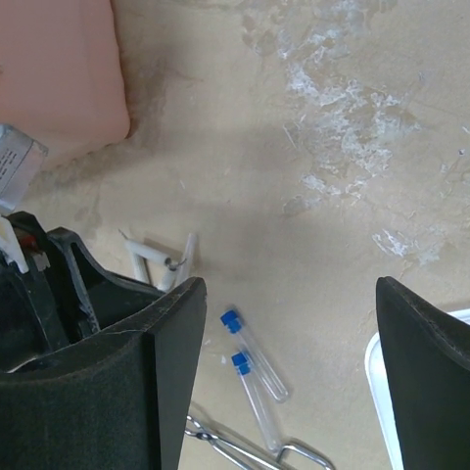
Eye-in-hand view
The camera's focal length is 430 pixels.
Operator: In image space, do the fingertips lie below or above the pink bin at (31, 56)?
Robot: Below
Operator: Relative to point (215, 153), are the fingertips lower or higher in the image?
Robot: Lower
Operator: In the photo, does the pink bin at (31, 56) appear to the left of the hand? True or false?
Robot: True
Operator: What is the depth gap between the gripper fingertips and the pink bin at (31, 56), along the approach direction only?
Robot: 21.5 centimetres
